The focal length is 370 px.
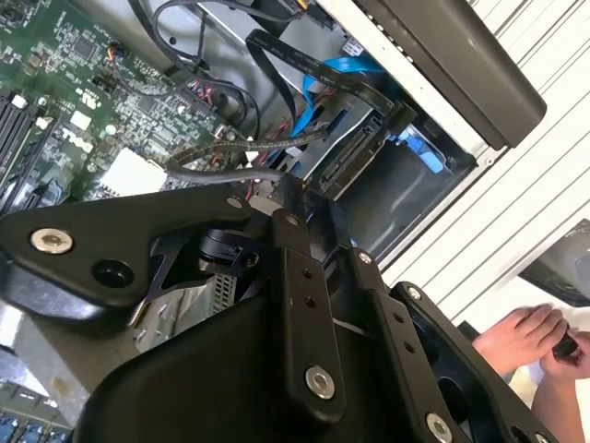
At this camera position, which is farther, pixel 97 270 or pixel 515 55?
pixel 515 55

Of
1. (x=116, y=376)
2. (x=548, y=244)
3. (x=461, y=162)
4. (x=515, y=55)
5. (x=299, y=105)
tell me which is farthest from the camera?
(x=548, y=244)

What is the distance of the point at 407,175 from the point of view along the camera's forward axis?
0.263m

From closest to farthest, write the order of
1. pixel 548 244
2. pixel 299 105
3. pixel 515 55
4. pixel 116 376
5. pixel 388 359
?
pixel 116 376
pixel 388 359
pixel 299 105
pixel 515 55
pixel 548 244

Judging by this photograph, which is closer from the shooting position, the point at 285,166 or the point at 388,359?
the point at 388,359

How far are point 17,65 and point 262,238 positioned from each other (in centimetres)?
30.4

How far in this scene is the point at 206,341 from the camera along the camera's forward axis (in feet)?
0.234

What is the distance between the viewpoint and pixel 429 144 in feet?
0.700

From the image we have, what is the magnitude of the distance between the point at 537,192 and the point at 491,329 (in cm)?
31.6

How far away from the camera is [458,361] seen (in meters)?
0.097

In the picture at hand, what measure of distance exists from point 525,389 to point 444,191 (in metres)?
0.826

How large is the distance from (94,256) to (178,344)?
0.078 ft

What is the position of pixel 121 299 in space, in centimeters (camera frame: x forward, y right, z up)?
(6.6, -3.1, -1.4)

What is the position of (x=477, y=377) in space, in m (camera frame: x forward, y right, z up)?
(0.091, 0.046, -0.040)

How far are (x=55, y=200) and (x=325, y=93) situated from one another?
0.849ft

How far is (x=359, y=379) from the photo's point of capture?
0.080m

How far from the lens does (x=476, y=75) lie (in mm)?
182

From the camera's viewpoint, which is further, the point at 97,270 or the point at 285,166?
the point at 285,166

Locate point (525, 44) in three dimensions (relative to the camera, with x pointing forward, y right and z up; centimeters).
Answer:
(33.6, 21.5, 16.3)

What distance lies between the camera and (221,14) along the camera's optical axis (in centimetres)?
21.9

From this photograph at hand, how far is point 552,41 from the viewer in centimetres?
33.7

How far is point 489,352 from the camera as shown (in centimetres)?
61.1

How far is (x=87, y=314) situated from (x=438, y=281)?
1.485ft
